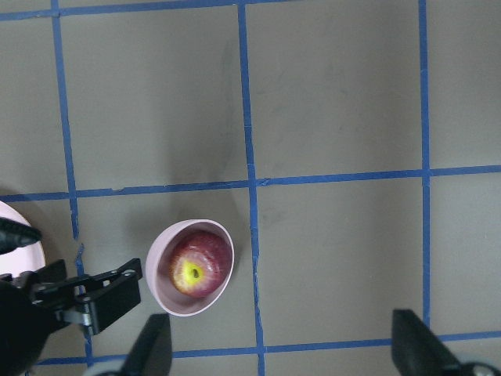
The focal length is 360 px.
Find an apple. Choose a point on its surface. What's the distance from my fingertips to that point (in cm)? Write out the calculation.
Where the fingertips would meet: pixel (279, 320), depth ≈ 16.0 cm
Apple: pixel (200, 258), depth ≈ 46.7 cm
Ahead = object depth − fingertip depth = 46.7 − 16.0 = 30.7 cm
Right of the fingertips ≈ -7.7 cm
Down from the fingertips ≈ 3.0 cm
Straight-line distance = √(ahead² + right² + down²) = √(30.7² + (-7.7)² + 3.0²) = 31.8 cm
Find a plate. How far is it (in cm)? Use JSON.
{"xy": [28, 258], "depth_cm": 49.7}
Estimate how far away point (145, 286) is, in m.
0.510
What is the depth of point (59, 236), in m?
0.499
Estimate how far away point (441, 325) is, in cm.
51.9
